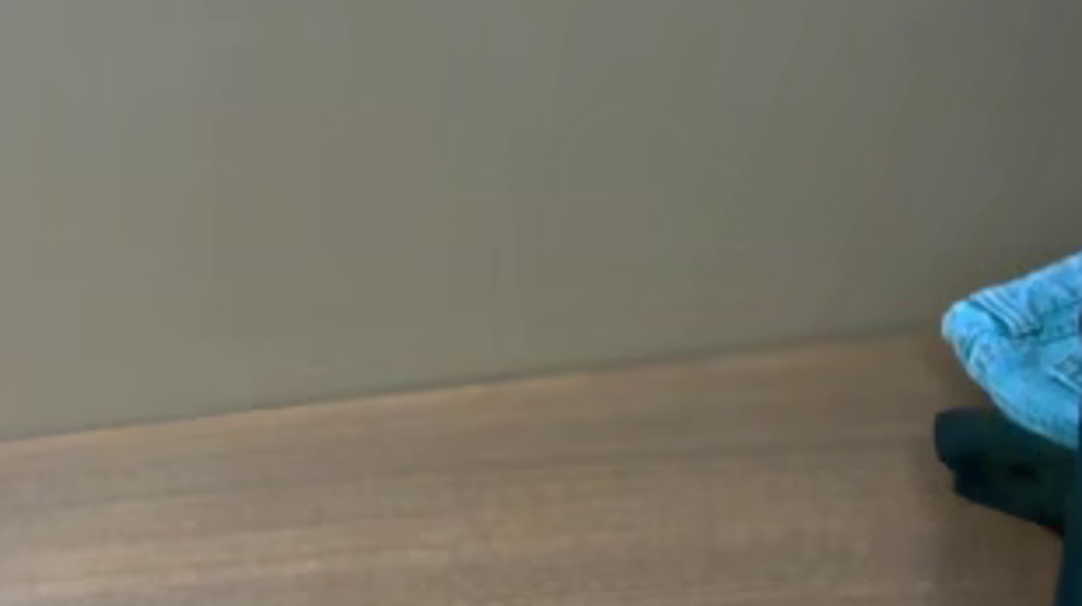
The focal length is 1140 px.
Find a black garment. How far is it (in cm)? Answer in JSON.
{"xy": [1006, 464], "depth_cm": 44.6}
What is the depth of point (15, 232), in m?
0.620
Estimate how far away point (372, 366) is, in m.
0.639
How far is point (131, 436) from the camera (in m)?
0.661
